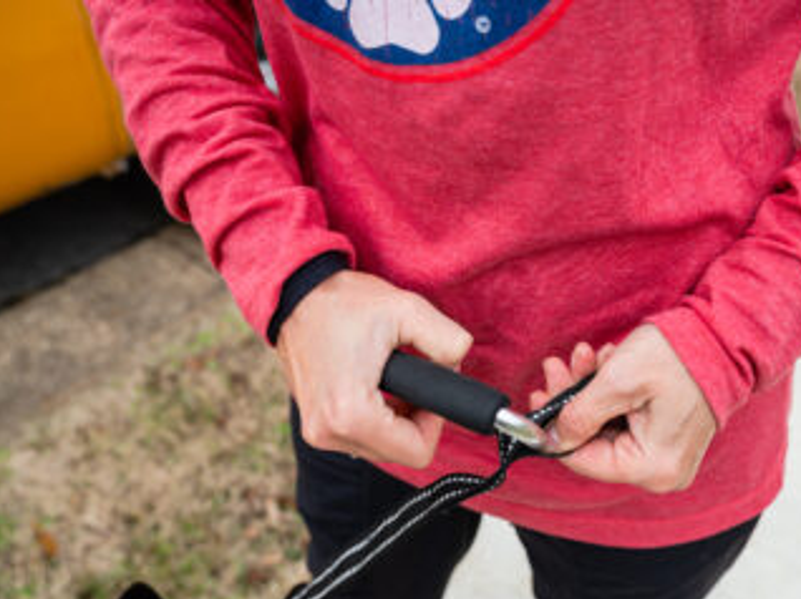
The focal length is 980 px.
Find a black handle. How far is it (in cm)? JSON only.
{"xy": [442, 391], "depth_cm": 57.1}
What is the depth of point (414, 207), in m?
0.652
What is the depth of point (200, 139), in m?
0.646
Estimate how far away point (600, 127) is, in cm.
58.6
